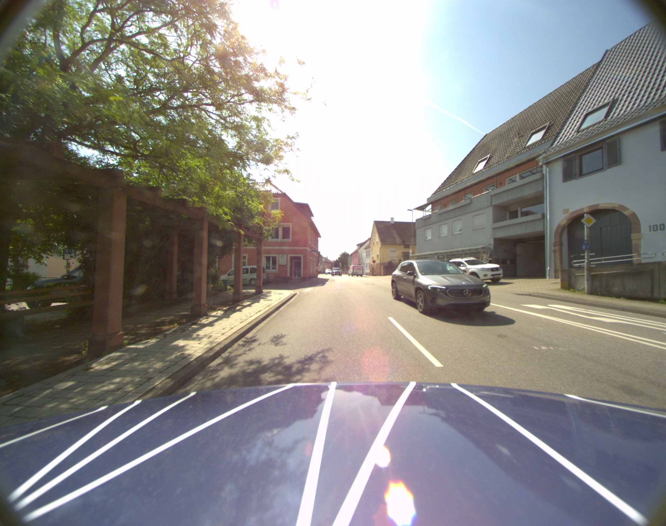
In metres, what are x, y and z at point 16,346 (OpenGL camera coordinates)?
(-5.99, -1.51, -4.41)

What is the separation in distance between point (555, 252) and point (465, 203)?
8555 millimetres

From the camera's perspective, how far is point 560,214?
14.0m

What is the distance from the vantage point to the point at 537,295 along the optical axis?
10697mm

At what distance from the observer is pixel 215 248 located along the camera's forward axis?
11590mm

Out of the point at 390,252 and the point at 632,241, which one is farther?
the point at 390,252

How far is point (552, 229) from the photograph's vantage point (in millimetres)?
14448

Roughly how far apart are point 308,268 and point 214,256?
12.6 meters

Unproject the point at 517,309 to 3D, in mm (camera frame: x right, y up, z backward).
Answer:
(6399, -1520, -8166)

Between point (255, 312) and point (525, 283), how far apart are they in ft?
53.8

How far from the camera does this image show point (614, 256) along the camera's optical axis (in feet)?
40.2

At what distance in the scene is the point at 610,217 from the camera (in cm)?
1237

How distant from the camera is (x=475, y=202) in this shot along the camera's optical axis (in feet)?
66.3

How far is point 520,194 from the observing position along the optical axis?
1651 centimetres

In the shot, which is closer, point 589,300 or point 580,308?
point 580,308

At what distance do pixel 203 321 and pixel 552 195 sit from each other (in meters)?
19.7

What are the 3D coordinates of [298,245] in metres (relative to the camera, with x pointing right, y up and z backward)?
(-3.32, 1.89, -21.93)

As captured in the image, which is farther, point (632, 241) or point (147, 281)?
point (632, 241)

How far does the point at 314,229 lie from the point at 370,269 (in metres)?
23.4

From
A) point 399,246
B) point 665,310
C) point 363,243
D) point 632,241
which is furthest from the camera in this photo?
point 363,243

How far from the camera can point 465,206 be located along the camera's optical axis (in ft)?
69.5

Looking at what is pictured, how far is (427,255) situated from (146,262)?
78.4 feet

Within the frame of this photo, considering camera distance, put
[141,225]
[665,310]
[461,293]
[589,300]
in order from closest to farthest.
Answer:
[461,293]
[141,225]
[665,310]
[589,300]
